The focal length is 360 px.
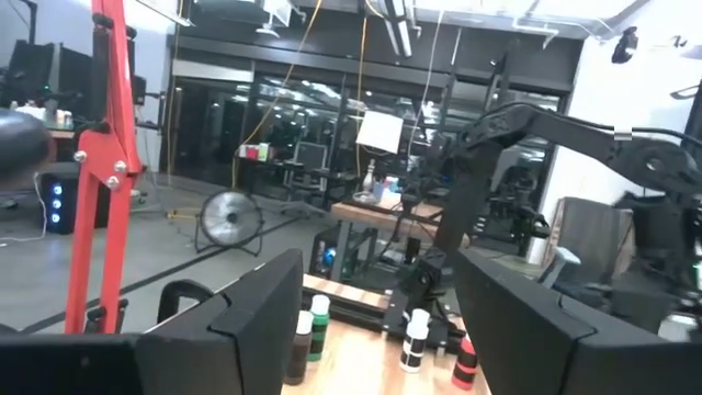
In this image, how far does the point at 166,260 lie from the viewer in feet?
9.424

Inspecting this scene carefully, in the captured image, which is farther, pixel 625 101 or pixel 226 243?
pixel 625 101

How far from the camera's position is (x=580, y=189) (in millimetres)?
4065

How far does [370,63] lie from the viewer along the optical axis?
15.497 feet

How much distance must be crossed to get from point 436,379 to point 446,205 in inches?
11.58

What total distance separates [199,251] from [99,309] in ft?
10.385

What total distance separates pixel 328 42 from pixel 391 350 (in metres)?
4.817

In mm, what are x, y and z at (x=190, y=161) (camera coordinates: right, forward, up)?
(-2389, 5190, 573)

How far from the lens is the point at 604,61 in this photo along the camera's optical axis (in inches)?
155.37

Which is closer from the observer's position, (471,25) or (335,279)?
(335,279)

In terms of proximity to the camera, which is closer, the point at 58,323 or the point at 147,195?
the point at 58,323

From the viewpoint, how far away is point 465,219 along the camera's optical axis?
2.072 ft

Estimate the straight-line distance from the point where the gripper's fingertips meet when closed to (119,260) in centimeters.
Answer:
27.2

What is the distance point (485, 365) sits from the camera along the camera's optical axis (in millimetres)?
87

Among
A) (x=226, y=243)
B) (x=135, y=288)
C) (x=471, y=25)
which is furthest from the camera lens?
(x=471, y=25)

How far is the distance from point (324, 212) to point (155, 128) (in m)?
2.554

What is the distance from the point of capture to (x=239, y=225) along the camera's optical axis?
3.381 meters

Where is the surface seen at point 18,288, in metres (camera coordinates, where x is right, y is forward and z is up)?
(-1.985, 2.082, -0.516)

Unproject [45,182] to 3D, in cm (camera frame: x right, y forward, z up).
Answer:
(-252.1, 287.6, 14.9)

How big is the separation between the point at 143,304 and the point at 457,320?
6.888 feet

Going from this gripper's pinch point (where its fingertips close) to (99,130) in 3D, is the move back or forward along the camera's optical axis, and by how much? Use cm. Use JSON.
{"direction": "forward", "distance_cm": 16.5}

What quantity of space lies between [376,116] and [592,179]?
3235mm

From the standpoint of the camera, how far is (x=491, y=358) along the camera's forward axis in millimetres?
84

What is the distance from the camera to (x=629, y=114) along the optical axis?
378.2 cm

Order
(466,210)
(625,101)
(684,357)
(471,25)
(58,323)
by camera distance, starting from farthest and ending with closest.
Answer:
1. (471,25)
2. (625,101)
3. (58,323)
4. (466,210)
5. (684,357)

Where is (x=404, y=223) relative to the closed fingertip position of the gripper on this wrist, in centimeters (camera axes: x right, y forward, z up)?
(26.4, 180.7, -10.1)

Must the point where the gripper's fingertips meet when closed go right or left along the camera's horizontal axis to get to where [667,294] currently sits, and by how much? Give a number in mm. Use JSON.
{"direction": "right", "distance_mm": 333}
